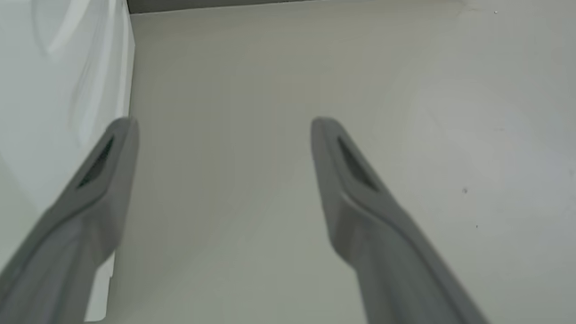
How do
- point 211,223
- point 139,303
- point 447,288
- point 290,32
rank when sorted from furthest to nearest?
point 290,32 → point 211,223 → point 139,303 → point 447,288

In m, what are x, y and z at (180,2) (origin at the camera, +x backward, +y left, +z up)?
(-0.812, 0.208, 0.312)

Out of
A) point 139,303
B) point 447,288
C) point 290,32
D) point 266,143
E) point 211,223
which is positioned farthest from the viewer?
point 290,32

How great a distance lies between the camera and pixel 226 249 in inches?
20.66

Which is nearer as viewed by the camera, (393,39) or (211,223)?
(211,223)

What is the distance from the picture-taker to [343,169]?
0.098 meters

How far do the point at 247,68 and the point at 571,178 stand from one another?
18.73 inches

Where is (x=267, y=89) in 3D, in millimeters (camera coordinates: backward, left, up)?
(-701, 33, 117)

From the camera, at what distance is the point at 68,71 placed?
343 millimetres

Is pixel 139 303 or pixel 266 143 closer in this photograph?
pixel 139 303

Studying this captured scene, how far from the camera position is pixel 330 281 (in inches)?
20.22

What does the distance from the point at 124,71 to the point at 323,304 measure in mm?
410

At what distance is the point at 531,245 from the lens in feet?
1.847

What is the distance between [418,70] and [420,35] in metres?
0.102

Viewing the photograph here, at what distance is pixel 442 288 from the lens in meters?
0.078

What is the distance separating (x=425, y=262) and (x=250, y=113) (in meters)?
0.596

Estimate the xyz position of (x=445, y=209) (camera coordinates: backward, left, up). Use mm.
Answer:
(-584, -189, -55)

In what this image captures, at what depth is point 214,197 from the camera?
1.862 feet

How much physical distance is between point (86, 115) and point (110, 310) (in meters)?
0.216

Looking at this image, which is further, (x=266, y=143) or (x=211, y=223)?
(x=266, y=143)

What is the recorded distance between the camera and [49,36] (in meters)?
0.296

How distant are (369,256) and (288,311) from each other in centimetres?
42.4

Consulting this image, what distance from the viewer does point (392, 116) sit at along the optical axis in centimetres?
68.0
